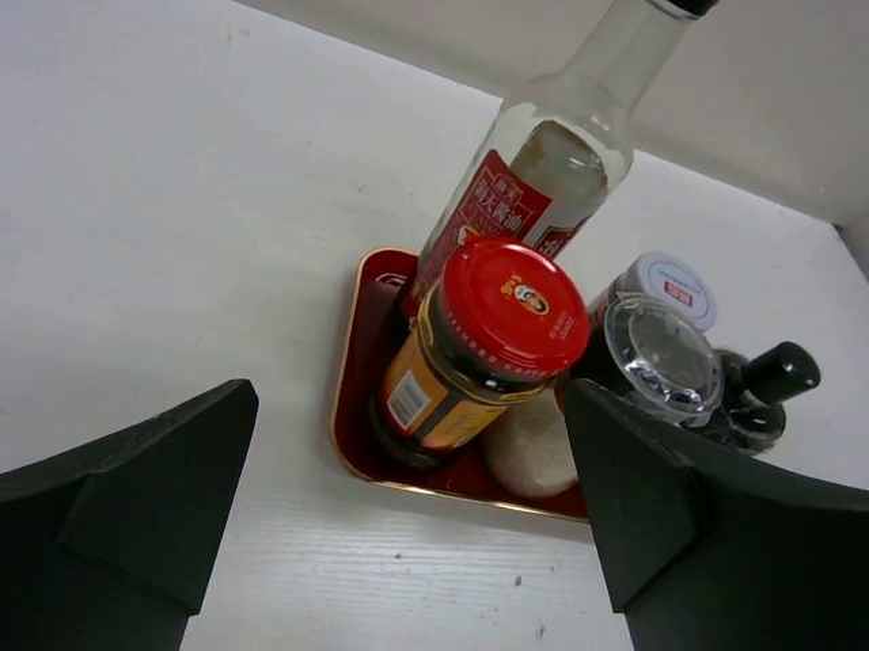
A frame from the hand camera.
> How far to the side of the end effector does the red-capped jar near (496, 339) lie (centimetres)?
The side-to-side move that centers the gripper on the red-capped jar near (496, 339) is 3.1 centimeters right.
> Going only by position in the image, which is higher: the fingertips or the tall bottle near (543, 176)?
In the image, the tall bottle near (543, 176) appears higher than the fingertips.
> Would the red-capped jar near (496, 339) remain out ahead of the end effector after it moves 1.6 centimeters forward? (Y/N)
Y.
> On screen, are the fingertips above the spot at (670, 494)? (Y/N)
Y.
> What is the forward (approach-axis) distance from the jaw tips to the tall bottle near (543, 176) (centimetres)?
Along the gripper's pointing direction, the tall bottle near (543, 176) lies ahead of the fingertips by 10.8 centimeters.
